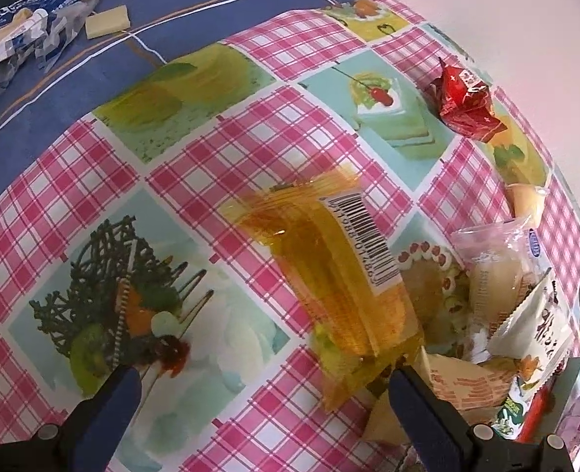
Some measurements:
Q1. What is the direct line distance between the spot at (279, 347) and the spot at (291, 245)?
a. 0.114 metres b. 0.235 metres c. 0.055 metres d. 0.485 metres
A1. c.

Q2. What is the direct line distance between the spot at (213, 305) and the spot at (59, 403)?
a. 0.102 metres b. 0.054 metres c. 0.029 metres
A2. a.

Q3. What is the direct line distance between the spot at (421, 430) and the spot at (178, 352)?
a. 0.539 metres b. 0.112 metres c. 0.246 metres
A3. b.

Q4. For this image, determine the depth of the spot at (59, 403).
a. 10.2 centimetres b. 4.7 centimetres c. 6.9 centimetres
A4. a.

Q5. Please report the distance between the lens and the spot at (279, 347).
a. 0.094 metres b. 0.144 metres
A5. b.

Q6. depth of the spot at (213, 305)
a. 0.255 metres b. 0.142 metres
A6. b.

